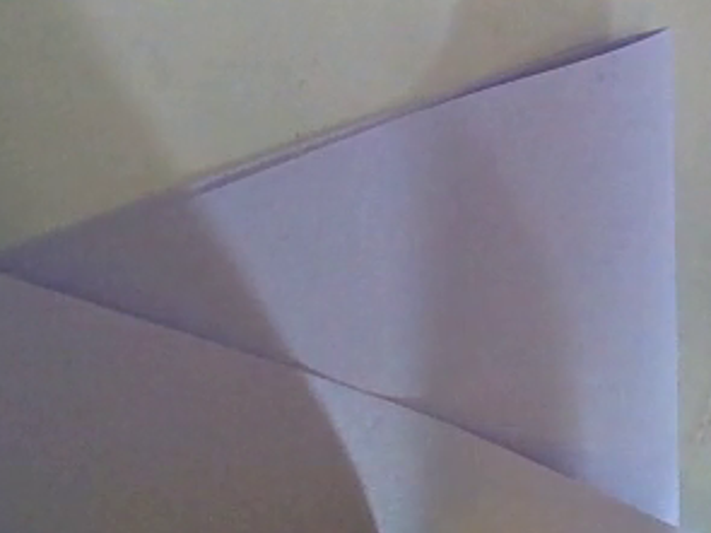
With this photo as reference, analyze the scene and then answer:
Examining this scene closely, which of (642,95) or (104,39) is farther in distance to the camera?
(642,95)

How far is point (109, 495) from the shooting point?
0.243 feet

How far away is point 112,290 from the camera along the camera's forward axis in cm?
6.9

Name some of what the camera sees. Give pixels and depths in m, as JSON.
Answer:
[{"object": "paper", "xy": [507, 254], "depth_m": 0.091}]

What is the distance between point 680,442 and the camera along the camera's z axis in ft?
0.39

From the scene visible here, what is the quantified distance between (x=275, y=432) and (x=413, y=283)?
0.02m

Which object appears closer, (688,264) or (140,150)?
(140,150)

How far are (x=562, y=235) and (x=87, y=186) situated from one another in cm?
4.9

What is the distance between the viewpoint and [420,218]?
84mm

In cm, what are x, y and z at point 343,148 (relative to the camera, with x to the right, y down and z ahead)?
(-0.1, -1.0, 7.7)

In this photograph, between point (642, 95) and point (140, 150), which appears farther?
point (642, 95)

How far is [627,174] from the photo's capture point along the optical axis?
0.320 ft

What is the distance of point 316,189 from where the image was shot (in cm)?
7.7

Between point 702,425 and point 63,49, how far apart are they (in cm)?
9.2

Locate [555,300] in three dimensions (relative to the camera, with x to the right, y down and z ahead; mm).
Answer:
(21, 3, 97)

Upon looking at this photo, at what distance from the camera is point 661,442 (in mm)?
115

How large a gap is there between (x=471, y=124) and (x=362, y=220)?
1.4cm

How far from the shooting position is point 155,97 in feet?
0.22
